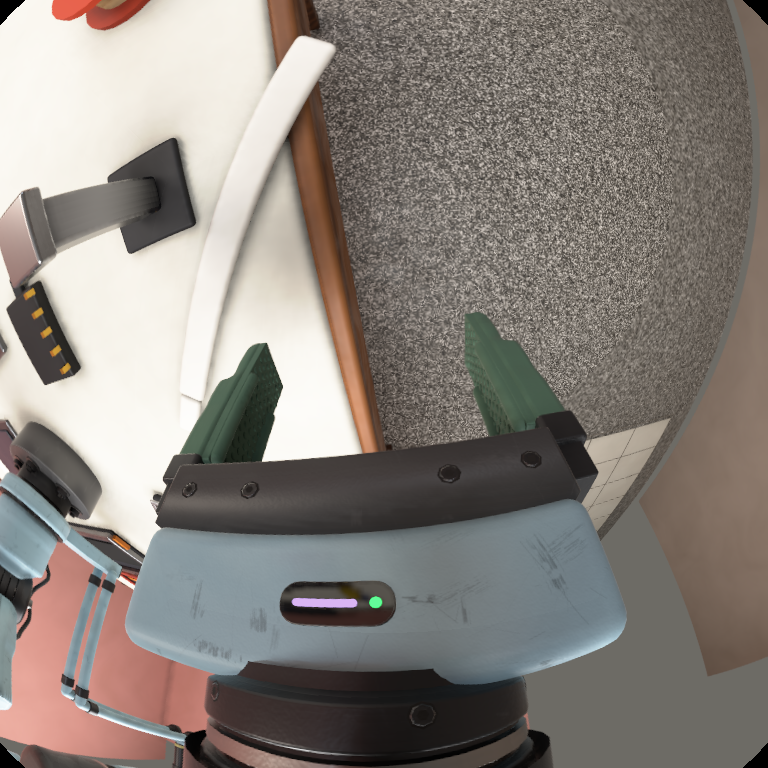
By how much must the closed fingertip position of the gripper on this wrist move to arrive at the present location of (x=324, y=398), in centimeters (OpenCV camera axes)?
(-3.3, 2.6, 6.5)

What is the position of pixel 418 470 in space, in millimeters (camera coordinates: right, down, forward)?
(7, 18, 63)

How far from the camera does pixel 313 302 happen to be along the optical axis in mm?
176

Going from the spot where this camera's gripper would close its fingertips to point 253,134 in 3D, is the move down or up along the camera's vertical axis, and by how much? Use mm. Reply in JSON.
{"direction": "up", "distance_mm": 104}

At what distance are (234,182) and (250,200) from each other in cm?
1.4

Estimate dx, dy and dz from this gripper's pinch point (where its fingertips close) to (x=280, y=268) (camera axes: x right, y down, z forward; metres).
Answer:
(-0.049, -0.048, 0.009)

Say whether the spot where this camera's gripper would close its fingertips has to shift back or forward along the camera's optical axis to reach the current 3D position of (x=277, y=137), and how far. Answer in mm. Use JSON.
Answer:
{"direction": "back", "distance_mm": 40}

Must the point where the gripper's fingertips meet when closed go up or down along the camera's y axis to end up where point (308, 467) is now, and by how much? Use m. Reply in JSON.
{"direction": "down", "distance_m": 0.034}

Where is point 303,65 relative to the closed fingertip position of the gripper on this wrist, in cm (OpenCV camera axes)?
(-2.9, -13.2, -6.2)

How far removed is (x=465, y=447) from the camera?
66 mm

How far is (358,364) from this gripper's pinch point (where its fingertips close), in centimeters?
5.2

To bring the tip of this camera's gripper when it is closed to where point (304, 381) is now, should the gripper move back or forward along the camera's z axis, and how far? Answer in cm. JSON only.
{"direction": "forward", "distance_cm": 5.5}

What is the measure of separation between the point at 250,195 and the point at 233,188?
0.034 feet

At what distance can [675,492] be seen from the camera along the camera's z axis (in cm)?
150.8

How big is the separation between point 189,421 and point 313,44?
0.26m

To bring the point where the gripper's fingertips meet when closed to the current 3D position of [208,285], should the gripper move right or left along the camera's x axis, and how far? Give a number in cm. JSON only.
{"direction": "left", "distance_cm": 9.2}

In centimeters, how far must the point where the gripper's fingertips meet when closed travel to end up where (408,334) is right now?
88.0

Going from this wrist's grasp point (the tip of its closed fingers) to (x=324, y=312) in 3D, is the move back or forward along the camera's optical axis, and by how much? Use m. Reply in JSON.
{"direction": "forward", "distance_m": 0.031}

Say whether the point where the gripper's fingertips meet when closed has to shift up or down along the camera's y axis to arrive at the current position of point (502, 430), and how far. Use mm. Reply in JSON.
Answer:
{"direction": "down", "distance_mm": 32}

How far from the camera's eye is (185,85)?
0.09 m
